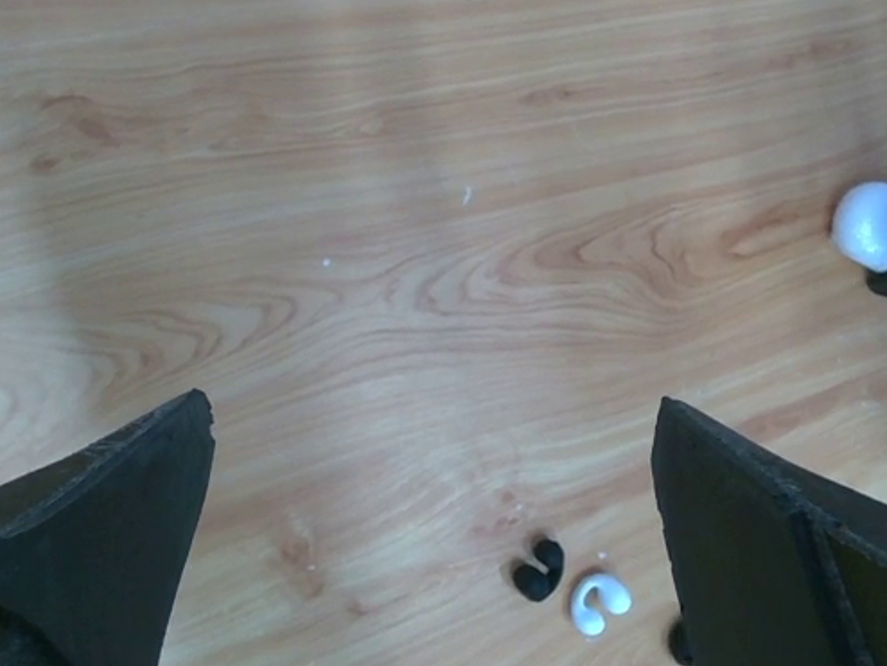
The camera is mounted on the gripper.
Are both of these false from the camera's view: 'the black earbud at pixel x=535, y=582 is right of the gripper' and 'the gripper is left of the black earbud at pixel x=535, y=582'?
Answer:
No
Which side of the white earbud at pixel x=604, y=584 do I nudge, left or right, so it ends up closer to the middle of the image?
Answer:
Right
